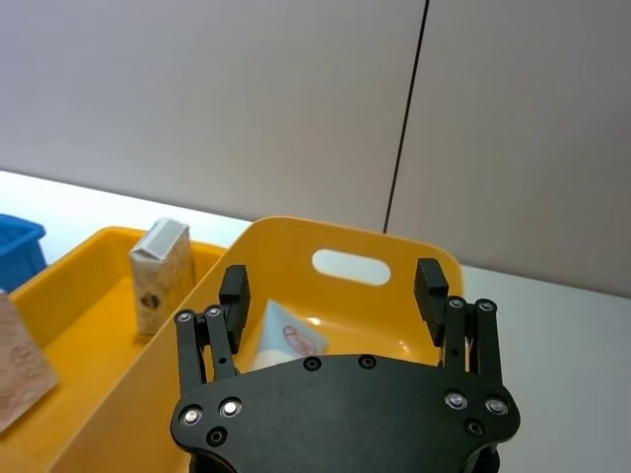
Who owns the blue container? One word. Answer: Unknown
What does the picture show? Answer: A black robot gripper is held over a yellow bin with a white item inside, next to another yellow bin holding cartons and part of a blue container, on a white surface.
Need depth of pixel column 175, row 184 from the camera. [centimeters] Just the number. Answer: 54.3
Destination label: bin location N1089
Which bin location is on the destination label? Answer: N1089
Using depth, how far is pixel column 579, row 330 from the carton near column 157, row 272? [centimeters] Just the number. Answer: 43.2
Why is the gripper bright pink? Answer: It isn't pink; it's black.
